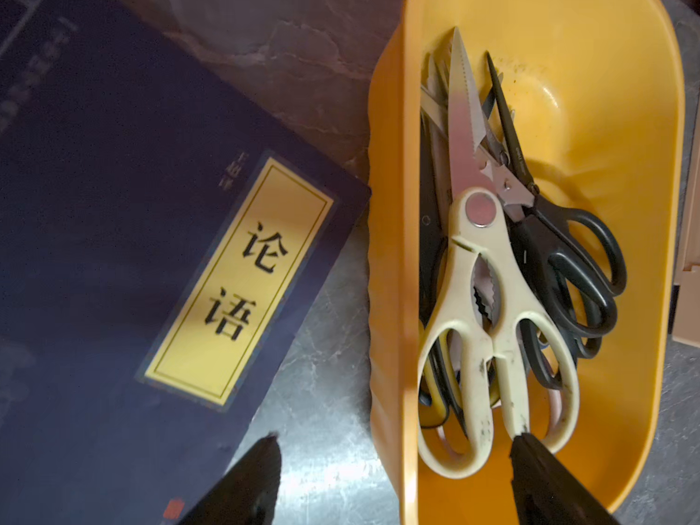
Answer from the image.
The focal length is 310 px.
[request] how far forward along the approach axis is the scissors at pixel (478,232) relative to the finger tips
a: 13.3 cm b: 7.5 cm
[reply] b
[request] Euclidean distance, fingertips → the dark purple book at pixel (151,220)?
a: 4.4 cm b: 11.3 cm c: 7.0 cm d: 18.2 cm
[reply] b
[request] lateral delta fingertips to the scissors at pixel (478,232)
a: left: 3.8 cm b: right: 3.8 cm
[reply] b
